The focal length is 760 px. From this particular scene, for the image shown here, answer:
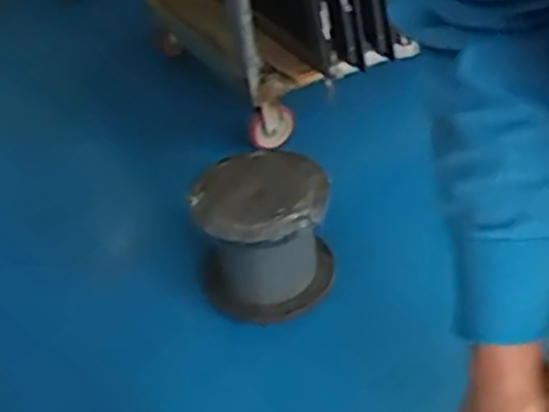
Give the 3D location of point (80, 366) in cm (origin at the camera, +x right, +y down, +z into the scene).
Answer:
(-47.0, 38.9, 180.6)

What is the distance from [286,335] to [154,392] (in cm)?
38.2

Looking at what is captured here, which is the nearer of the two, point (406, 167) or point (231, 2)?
point (231, 2)

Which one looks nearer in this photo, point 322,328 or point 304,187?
point 304,187

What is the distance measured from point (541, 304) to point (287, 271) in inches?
41.69

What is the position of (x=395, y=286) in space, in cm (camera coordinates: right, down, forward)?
(31.7, 21.0, 198.4)

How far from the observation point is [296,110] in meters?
1.88

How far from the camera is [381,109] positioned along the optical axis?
1.94 m

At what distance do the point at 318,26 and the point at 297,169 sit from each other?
0.37 meters

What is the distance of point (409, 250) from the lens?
6.585 ft

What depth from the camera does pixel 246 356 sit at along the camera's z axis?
198.7 centimetres

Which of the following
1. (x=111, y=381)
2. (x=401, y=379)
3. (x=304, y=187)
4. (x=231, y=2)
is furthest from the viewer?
(x=401, y=379)

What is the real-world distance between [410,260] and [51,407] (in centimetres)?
98.0

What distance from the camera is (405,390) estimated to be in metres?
2.05

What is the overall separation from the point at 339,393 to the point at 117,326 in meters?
0.62

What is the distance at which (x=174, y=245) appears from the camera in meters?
1.93

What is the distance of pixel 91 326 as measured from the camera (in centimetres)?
181.5

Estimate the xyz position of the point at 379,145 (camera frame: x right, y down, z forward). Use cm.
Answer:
(27.0, -15.5, 196.5)

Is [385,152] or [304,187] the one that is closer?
[304,187]

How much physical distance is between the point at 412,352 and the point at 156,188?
81.0cm

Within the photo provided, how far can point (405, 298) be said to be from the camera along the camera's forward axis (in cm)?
197.8

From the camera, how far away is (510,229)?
435mm

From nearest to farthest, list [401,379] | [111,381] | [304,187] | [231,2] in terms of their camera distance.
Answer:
[304,187], [231,2], [111,381], [401,379]
